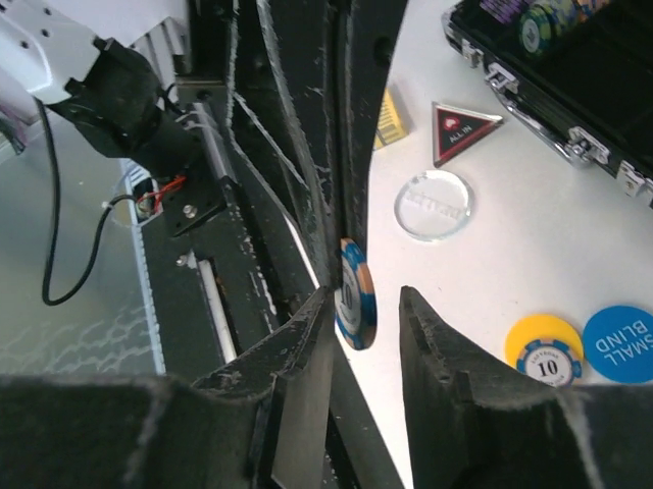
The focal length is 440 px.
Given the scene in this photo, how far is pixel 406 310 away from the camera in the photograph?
117 millimetres

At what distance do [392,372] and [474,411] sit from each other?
11.63 inches

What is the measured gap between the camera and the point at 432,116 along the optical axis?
40.2 cm

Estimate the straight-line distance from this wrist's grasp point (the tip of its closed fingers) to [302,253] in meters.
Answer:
0.267

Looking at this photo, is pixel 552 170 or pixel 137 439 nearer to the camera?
pixel 137 439

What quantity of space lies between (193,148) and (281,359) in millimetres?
466

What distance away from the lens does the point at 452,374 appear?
0.075 metres

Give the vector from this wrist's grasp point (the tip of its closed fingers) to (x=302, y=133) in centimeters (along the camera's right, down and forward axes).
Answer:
(-2.1, -5.1, -1.2)

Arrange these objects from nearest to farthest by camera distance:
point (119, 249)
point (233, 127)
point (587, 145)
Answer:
point (233, 127)
point (587, 145)
point (119, 249)

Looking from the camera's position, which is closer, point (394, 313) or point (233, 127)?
point (233, 127)

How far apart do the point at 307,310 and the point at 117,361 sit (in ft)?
1.300

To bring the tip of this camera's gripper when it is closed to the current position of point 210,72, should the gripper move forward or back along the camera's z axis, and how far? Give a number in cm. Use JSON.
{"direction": "forward", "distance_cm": 2.7}

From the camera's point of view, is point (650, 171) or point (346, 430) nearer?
point (650, 171)

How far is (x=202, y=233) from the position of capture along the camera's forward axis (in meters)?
0.473

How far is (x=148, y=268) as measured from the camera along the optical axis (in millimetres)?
484

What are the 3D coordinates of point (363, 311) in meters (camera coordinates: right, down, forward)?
(0.012, 0.021, 0.140)

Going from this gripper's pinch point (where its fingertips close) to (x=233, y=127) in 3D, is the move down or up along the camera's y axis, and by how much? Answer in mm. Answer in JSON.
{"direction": "up", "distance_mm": 63}

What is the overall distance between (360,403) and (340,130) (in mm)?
246

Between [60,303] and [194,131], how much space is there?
24.4 cm

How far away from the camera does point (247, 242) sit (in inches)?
17.34

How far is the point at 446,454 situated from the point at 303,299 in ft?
1.106

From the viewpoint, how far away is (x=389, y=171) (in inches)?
15.83

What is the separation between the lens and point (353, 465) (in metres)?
0.312

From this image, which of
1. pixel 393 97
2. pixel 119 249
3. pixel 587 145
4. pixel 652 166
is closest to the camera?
pixel 652 166

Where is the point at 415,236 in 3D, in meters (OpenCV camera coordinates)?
(0.075, -0.006, 0.360)

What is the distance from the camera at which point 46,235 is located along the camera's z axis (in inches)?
23.46

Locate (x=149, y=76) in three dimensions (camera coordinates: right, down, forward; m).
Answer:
(-0.169, -0.161, 0.440)
